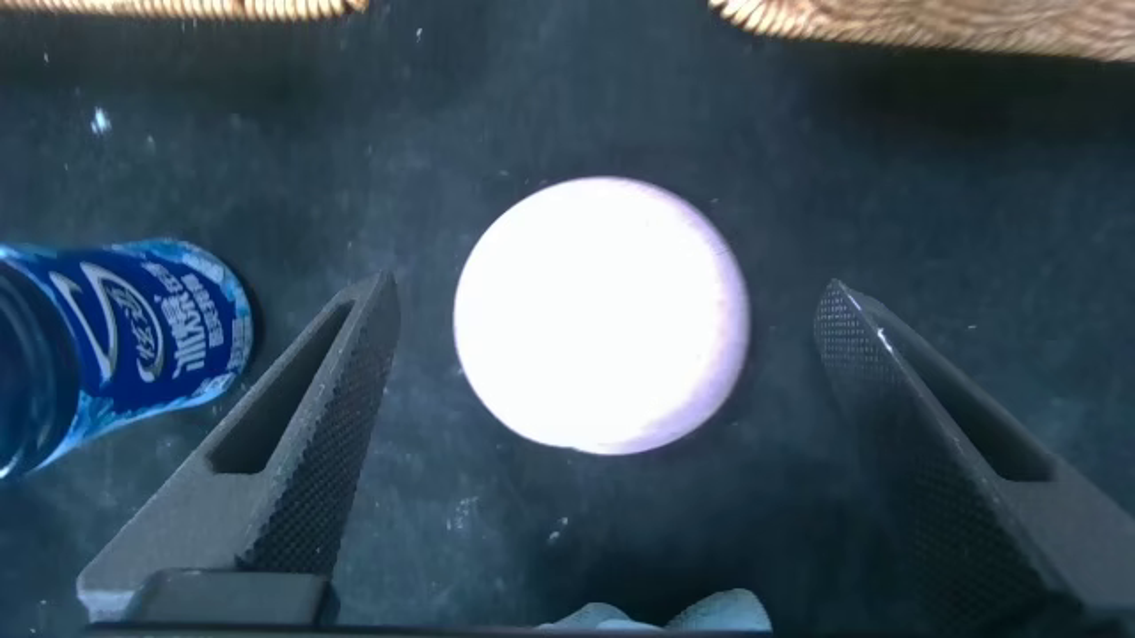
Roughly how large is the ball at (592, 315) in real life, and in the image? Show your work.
True span ≈ 6.4 cm
Edge pixels: (454, 315), (749, 315)
Span in the image = 749 - 454 = 295 px
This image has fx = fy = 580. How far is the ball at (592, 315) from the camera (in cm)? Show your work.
Distance from the camera = focal length * true span / span in the image = 580 * 6.4 / 295 = 12.6 cm
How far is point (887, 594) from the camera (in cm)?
17.0
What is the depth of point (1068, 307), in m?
0.15
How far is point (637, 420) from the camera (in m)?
0.12
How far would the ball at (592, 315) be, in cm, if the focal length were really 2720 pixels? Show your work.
Distance from the camera = focal length * true span / span in the image = 2720 * 6.4 / 295 = 59.0 cm
